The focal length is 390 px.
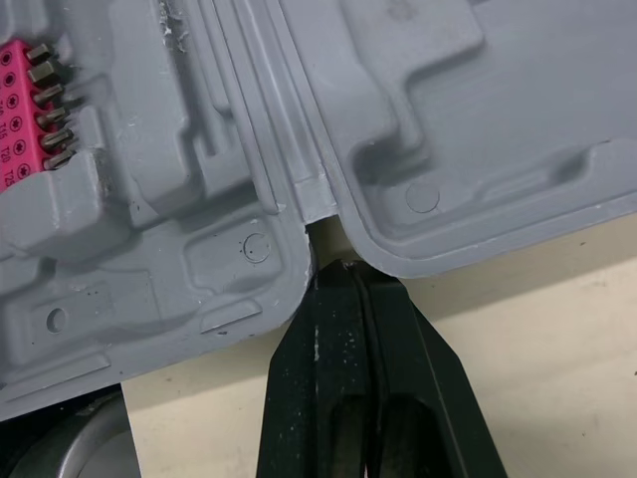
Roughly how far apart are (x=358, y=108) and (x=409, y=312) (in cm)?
4.8

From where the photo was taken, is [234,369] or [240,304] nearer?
[240,304]

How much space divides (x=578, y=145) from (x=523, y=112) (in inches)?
0.60

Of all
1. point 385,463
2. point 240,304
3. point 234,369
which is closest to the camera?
point 385,463

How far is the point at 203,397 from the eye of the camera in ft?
0.369

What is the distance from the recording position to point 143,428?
0.116 metres

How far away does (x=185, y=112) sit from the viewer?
4.00 inches

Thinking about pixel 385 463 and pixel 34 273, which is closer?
pixel 385 463

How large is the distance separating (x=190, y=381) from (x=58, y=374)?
0.034 metres

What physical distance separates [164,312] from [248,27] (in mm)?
80

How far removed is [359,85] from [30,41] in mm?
109

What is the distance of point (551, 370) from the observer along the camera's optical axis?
94mm

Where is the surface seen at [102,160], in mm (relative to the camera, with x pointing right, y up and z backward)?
(-62, 24, -110)

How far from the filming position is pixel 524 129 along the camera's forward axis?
0.095 m

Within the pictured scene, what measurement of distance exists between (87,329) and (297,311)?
0.245 feet

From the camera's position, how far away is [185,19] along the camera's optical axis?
11.0 centimetres

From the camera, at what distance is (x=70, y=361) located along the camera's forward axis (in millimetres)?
97

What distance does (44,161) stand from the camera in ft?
0.373

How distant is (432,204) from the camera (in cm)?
9.7

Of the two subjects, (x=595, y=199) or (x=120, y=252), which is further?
(x=120, y=252)

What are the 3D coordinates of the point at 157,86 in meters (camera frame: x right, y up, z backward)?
(-0.044, 0.042, -0.104)

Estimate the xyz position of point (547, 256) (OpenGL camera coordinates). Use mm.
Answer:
(57, -3, -96)

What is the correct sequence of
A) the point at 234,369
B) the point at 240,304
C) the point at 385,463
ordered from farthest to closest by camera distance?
the point at 234,369 > the point at 240,304 > the point at 385,463
